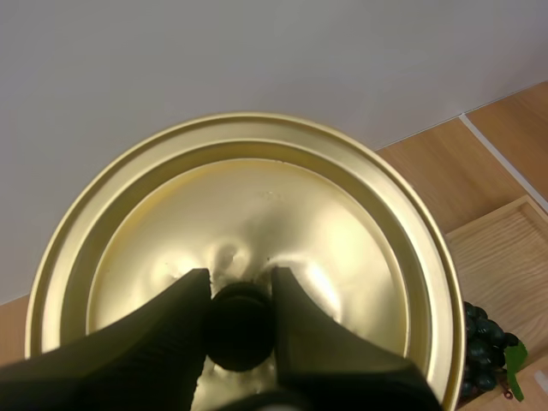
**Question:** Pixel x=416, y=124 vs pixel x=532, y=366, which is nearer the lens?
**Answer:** Pixel x=532, y=366, by the look of it.

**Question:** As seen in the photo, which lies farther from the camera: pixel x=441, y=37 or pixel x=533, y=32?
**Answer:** The farther one is pixel x=533, y=32.

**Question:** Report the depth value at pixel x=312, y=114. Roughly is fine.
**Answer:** 34cm.

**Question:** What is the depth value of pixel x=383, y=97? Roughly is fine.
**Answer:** It's about 38cm away.

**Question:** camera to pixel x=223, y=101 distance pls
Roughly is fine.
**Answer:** Looks like 27cm.

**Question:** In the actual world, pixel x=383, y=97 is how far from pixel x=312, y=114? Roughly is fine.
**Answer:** Estimated: 10cm.

